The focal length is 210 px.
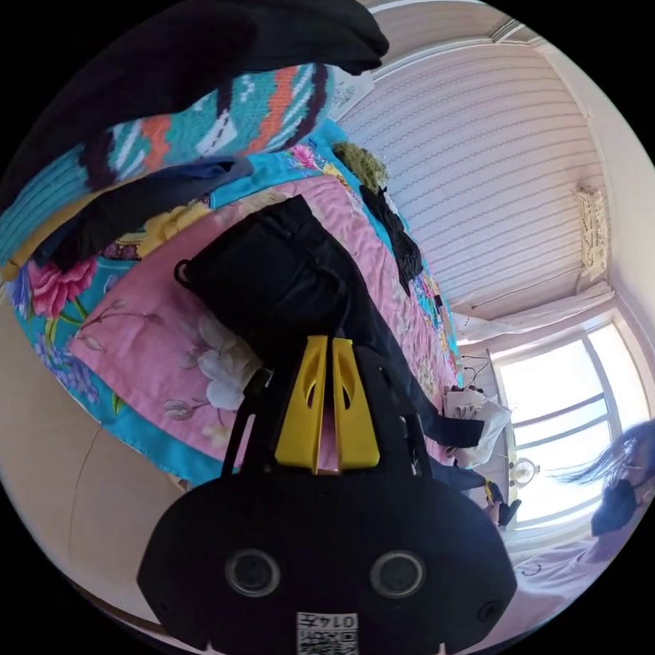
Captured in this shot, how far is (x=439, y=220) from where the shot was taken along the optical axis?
158.4cm

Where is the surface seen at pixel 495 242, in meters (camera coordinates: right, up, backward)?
(1.617, 0.845, -1.488)

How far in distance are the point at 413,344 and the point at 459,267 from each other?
1671mm

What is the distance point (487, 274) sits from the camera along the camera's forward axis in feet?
5.709

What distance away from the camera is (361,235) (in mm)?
601

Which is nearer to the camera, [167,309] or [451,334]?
[167,309]

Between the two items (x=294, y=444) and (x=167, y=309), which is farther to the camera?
(x=167, y=309)

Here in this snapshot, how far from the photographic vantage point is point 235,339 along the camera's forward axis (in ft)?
0.692

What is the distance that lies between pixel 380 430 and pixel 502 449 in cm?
226.2

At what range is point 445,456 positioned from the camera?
0.663 meters

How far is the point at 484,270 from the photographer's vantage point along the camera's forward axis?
1.727 metres

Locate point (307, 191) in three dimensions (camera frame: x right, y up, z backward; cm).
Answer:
(-5.5, 34.8, -46.2)

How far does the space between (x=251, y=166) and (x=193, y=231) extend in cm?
22.4

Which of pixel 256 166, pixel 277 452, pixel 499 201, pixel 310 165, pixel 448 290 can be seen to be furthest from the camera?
pixel 448 290

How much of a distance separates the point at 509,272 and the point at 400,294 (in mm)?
1936

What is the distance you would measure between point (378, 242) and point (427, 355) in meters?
0.511

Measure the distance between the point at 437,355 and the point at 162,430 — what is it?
3.441 feet

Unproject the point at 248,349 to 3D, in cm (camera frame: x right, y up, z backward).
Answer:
(-8.9, -2.4, -21.9)

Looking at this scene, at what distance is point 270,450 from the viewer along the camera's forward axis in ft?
0.198

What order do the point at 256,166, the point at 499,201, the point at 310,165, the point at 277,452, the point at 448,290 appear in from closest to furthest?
1. the point at 277,452
2. the point at 256,166
3. the point at 310,165
4. the point at 499,201
5. the point at 448,290

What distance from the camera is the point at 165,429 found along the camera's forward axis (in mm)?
140

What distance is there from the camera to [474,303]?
202.8 cm

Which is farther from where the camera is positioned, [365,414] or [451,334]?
[451,334]
